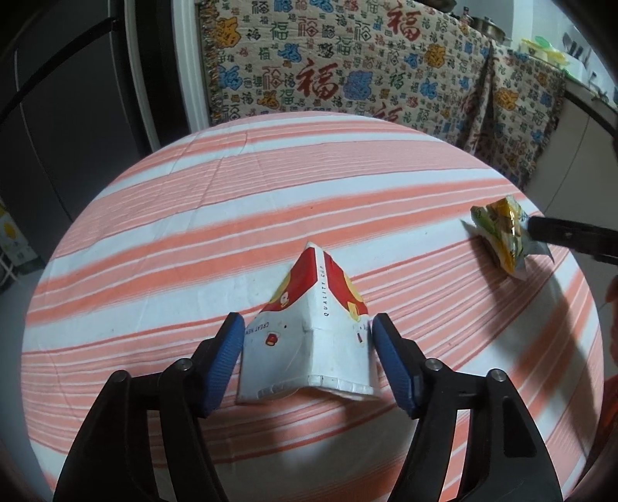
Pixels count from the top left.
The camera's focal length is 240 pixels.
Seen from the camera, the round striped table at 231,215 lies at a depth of 17.1 cm.
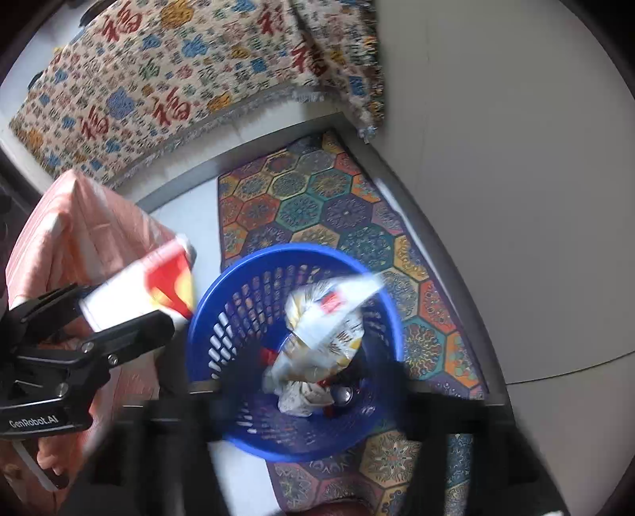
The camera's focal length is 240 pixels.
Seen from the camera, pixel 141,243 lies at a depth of 42.1 cm.
